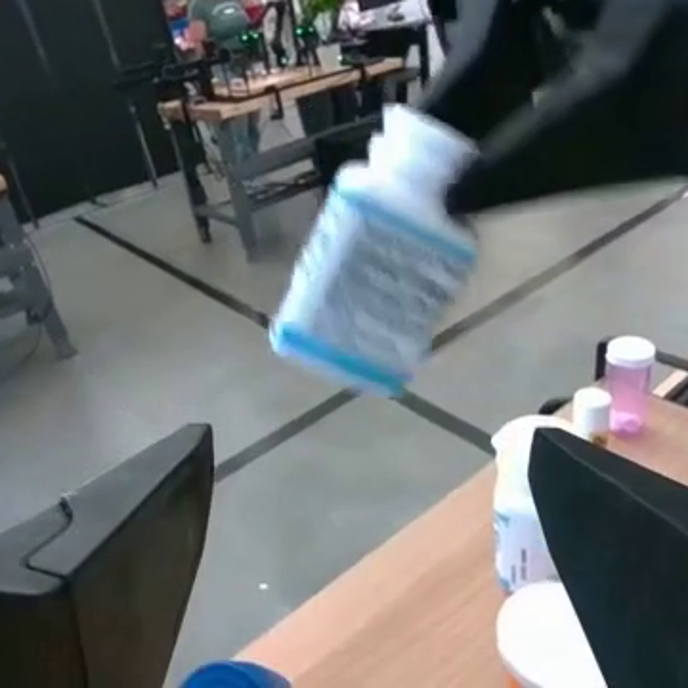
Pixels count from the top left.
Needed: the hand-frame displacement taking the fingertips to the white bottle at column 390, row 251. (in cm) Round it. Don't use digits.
right by one centimetre, up by two centimetres, forward by ten centimetres

